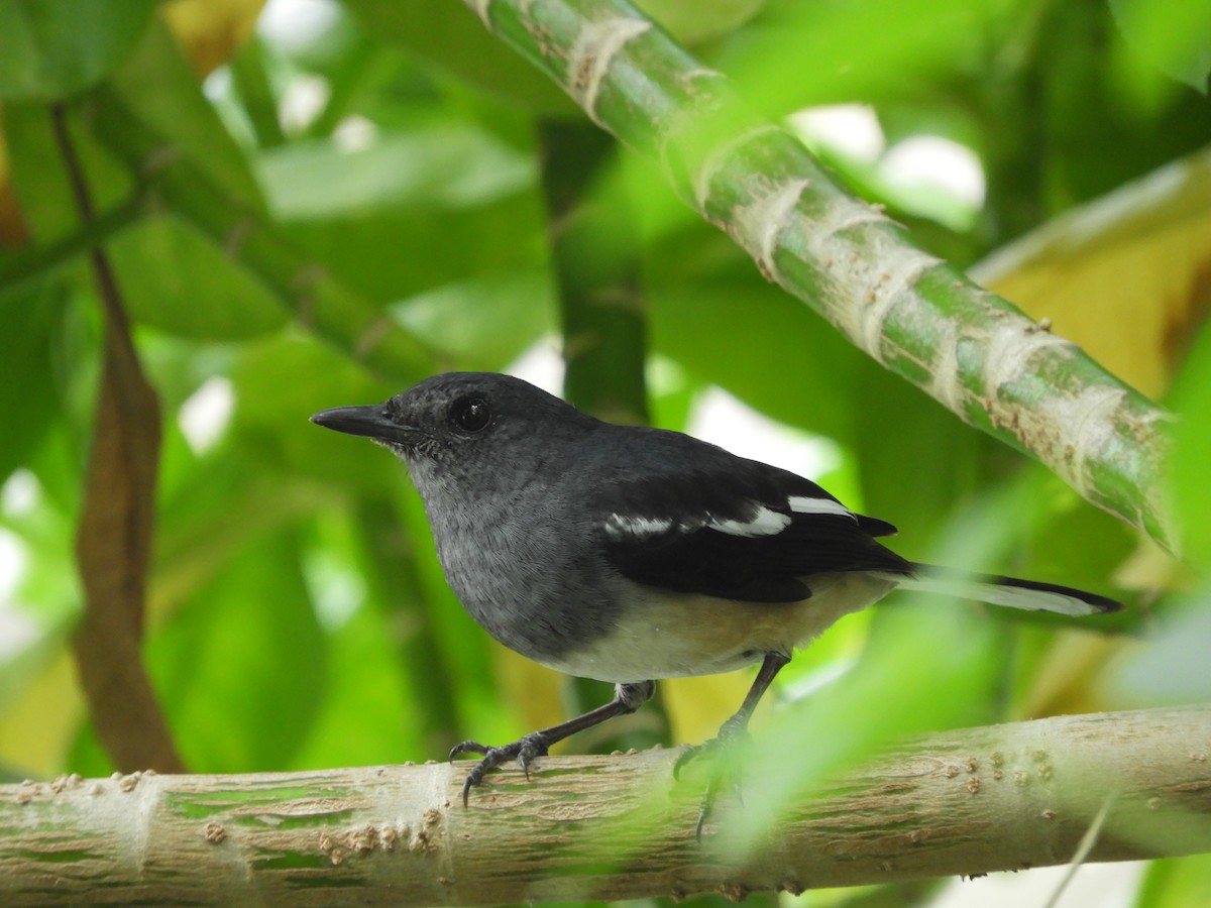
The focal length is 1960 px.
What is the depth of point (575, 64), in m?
0.380
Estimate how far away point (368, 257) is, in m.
0.618
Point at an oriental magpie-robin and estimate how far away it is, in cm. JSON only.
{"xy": [638, 549], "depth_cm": 43.6}
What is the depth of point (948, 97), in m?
0.585
